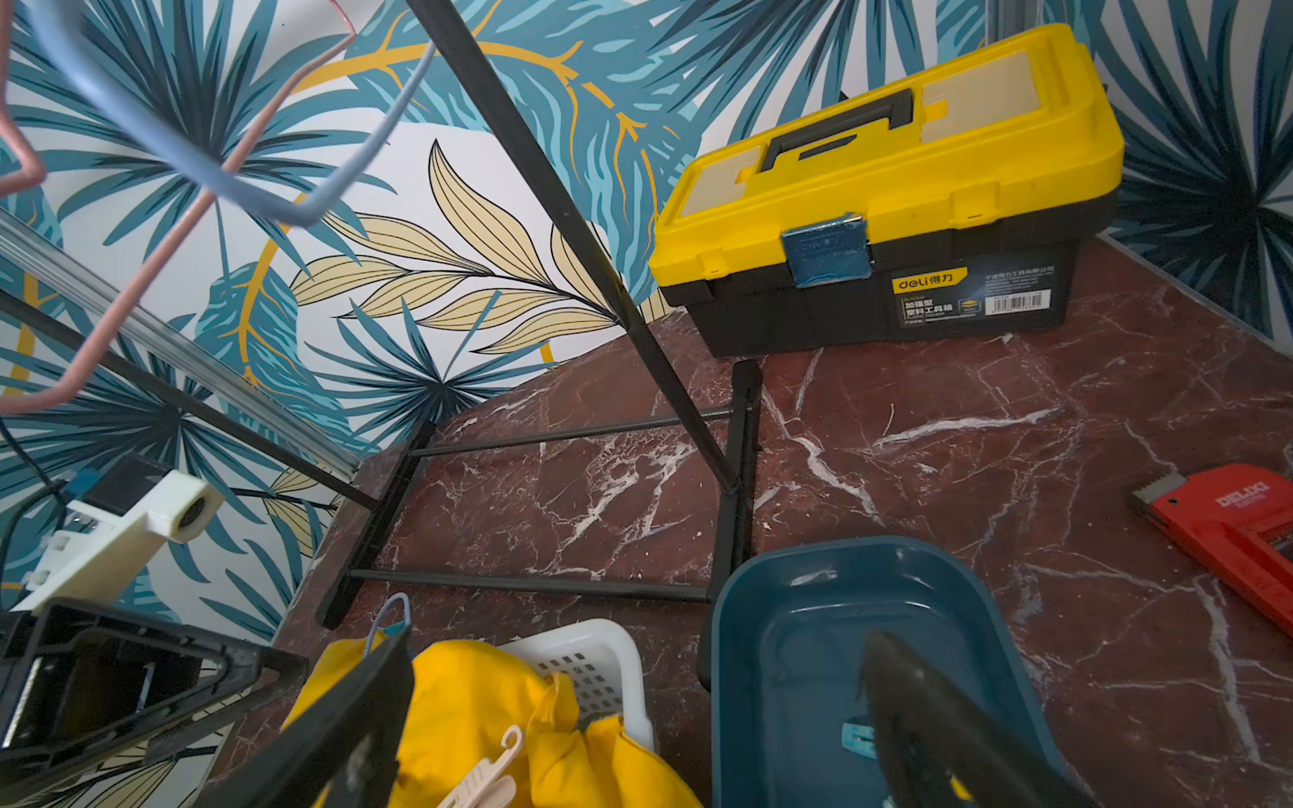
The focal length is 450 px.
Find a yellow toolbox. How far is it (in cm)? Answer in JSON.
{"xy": [900, 217], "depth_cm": 34.9}
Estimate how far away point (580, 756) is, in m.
0.262
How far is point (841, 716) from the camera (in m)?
0.299
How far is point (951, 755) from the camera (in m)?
0.071
